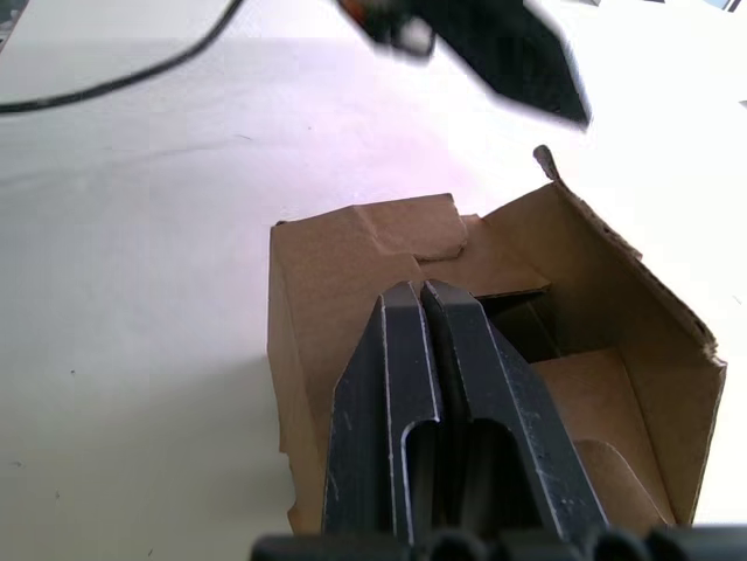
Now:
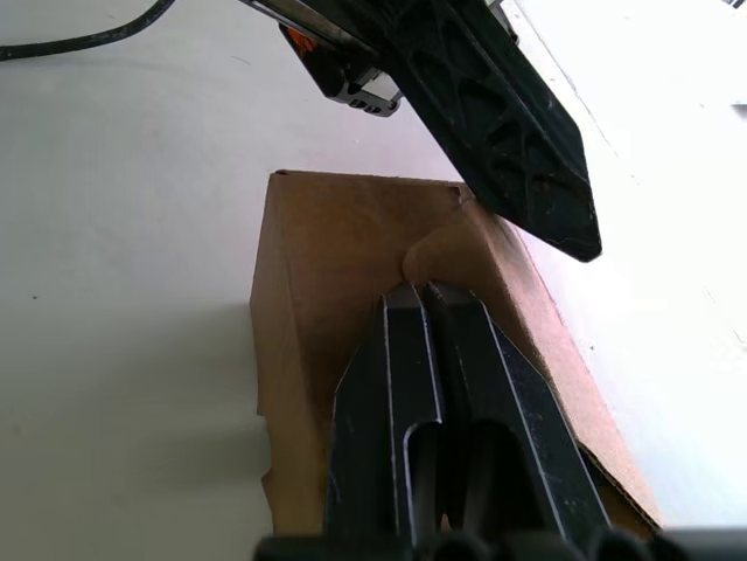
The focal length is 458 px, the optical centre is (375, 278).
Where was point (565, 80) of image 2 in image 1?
hidden
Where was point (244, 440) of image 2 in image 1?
[269, 478]
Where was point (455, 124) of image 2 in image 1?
moved
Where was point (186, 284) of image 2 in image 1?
[207, 342]
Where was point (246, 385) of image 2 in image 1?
[268, 427]
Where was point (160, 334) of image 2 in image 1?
[187, 390]
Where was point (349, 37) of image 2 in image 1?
moved
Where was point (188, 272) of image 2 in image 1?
[209, 331]
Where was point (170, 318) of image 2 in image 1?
[195, 374]
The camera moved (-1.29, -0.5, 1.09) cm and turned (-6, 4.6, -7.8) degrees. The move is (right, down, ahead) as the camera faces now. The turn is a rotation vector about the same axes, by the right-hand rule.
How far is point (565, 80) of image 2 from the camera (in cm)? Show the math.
Match in image 1: hidden, so can't triangulate
Depth ~ 31.8 cm
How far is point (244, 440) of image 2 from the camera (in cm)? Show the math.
Match in image 1: (269, 478)
Lens distortion: small
Corrected for the turn = (269, 478) rotated by (6, -4.6, 7.8) degrees = (211, 409)
Parallax in x = 211 - 244 = -33 px
Pixels from centre = 211 - 375 = -164 px
Depth = (focal length * move right - pixels from centre * move ahead) / parallax = (458 * (-1.29) - (-164) * 1.09) / (-33) = (-590.82 - (-178.76)) / (-33) = -412.06 / (-33) = 12.5 cm
